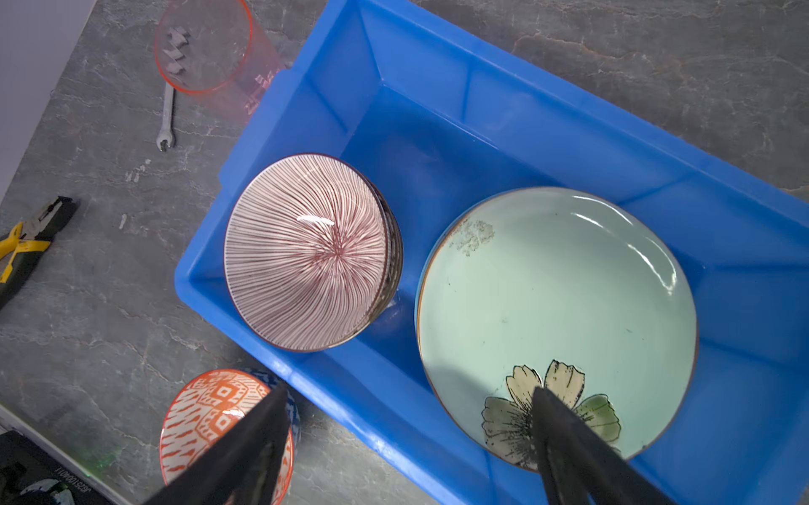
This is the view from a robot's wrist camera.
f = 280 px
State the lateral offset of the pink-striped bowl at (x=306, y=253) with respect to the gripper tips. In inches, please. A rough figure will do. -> left by 3 in
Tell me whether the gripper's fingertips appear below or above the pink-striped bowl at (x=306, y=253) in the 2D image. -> below
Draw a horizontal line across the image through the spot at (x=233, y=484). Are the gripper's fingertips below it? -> no
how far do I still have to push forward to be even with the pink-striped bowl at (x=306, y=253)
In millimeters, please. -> 133 mm
